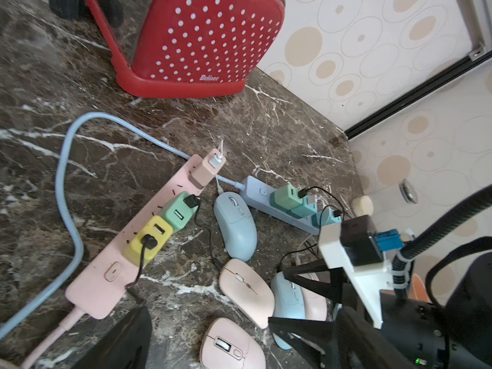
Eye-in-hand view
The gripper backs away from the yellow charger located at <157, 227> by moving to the right.
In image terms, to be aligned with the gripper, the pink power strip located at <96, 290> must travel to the right.
